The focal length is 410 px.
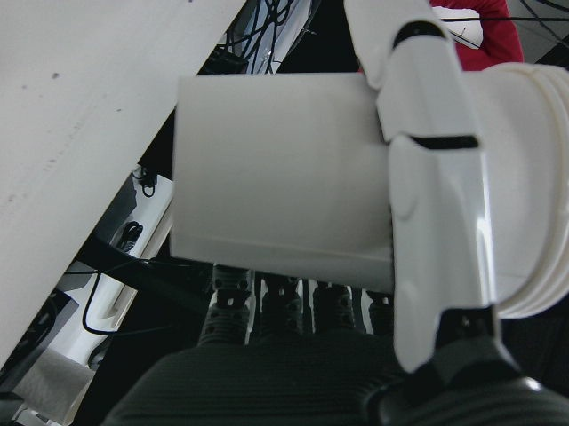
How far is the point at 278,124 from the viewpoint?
10.9 centimetres

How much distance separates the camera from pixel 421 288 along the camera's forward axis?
0.080 metres

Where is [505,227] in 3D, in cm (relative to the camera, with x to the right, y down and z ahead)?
(5.5, 0.3, 10.3)

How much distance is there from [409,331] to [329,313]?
0.314 feet

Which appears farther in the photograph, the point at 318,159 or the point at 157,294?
the point at 157,294

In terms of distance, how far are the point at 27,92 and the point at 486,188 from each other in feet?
0.883

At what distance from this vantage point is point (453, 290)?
76mm

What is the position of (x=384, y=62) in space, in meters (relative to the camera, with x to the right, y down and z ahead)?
(0.023, -0.036, 0.096)

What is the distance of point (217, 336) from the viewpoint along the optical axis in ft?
0.483

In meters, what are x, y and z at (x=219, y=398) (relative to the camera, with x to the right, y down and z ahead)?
(-0.015, 0.042, 0.094)

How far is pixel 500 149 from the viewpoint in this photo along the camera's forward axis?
10.4cm

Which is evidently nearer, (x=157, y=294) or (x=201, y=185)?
(x=201, y=185)

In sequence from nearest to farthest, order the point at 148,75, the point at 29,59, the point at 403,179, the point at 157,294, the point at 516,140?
1. the point at 403,179
2. the point at 516,140
3. the point at 29,59
4. the point at 148,75
5. the point at 157,294

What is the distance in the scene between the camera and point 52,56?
10.09 inches

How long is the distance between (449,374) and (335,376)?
3.4 cm

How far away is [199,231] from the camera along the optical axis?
114 millimetres

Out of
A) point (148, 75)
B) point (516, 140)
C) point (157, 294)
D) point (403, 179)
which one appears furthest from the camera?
point (157, 294)

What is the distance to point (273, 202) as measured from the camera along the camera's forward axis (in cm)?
10.8

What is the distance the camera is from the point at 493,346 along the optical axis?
7.5 centimetres

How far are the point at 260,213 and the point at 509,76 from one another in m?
0.076

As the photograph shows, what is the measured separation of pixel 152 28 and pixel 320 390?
35.2 centimetres

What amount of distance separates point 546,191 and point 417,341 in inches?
2.14

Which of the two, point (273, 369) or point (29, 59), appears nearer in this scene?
point (273, 369)
